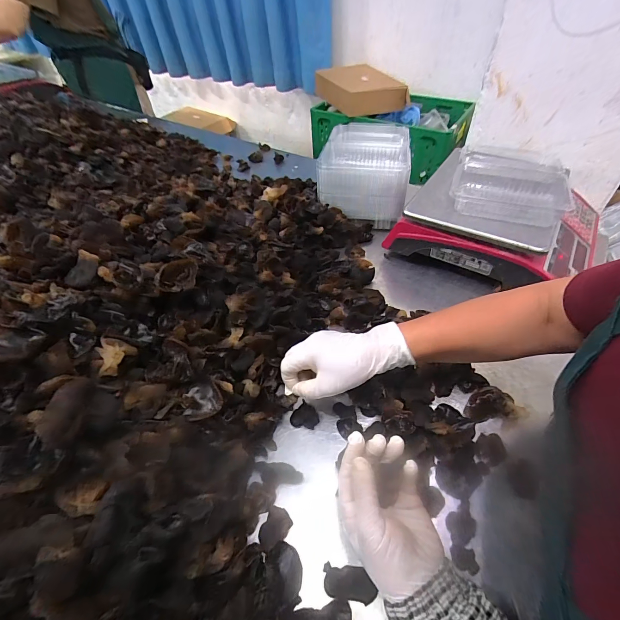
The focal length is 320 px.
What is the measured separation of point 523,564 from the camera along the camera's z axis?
0.282 metres

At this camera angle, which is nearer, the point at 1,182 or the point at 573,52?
the point at 1,182

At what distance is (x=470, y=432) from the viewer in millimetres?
356

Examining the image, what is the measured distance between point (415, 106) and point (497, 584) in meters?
1.594

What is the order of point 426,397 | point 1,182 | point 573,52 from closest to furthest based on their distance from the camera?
point 426,397, point 1,182, point 573,52

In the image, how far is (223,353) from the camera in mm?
382

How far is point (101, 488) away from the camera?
29.5cm

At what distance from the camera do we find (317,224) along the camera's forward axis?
1.909 ft

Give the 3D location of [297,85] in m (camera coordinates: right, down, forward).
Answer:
(-0.062, -1.425, 2.051)

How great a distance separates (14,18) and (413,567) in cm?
159.7

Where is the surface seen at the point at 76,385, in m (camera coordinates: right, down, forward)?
(-0.202, 0.066, 0.301)

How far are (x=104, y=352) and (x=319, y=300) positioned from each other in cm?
29.2

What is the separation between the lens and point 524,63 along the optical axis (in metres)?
0.849

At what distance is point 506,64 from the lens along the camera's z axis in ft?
2.847

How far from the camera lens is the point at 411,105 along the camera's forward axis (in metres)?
1.349

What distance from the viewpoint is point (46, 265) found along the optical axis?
371 mm

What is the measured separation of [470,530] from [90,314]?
0.431 metres

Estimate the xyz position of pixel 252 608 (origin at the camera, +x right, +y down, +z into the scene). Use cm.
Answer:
(-4.6, 25.1, 27.6)

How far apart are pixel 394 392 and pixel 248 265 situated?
28.7 centimetres

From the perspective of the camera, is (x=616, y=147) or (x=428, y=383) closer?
(x=428, y=383)

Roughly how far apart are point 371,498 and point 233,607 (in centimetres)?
14.8

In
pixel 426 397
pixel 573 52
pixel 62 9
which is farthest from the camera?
pixel 62 9
